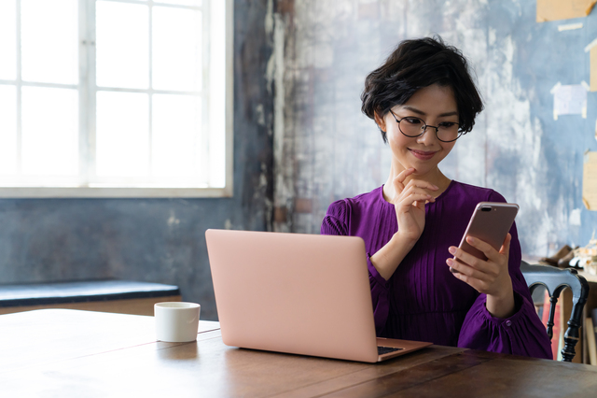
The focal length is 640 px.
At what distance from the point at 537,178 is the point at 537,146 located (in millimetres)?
156

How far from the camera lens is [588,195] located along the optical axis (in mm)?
2887

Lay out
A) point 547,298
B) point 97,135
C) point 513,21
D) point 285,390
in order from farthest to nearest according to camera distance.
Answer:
point 97,135
point 513,21
point 547,298
point 285,390

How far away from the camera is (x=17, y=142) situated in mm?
3488

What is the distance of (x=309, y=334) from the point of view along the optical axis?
1.23 meters

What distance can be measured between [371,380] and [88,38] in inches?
124

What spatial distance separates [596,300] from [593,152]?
26.9 inches

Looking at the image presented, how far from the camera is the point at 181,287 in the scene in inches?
156

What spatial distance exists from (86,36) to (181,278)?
5.00 ft

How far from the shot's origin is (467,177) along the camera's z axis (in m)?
3.38

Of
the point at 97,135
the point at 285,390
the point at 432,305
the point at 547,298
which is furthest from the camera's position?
the point at 97,135

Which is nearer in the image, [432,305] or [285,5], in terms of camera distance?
[432,305]

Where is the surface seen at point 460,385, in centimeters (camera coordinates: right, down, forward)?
(27, 31, 106)

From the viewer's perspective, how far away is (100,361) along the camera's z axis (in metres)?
1.25

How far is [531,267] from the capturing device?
1838mm

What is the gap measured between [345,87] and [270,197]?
903 mm

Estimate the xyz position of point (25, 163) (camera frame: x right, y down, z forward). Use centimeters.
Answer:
(-150, -19, 353)

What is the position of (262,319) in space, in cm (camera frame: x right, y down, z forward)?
(-7, 24, 128)

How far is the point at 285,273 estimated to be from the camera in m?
1.23

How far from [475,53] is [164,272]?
2.17 metres

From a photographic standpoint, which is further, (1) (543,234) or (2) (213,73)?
(2) (213,73)

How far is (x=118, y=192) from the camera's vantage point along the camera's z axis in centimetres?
368

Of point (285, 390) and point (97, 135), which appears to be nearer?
point (285, 390)
